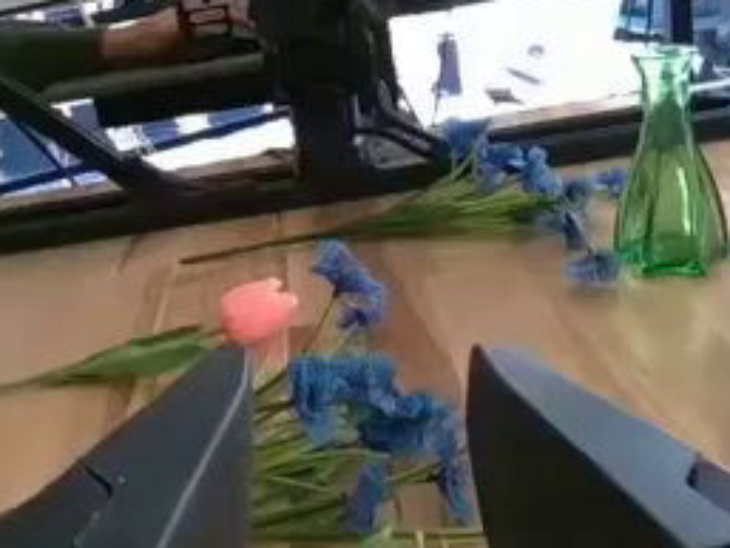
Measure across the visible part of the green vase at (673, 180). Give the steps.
Real span ≈ 13.2 cm
Edges: (673, 46), (673, 274)
Span in the image = 274 − 46 = 228 px
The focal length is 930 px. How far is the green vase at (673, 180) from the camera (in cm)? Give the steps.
Distance from the camera = focal length × real span / span in the image = 930 × 13.2 / 228 = 53.8 cm
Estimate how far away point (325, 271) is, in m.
0.397
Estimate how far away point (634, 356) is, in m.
0.468
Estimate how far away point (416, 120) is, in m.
0.793
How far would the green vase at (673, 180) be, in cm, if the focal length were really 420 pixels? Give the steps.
Distance from the camera = focal length × real span / span in the image = 420 × 13.2 / 228 = 24.3 cm
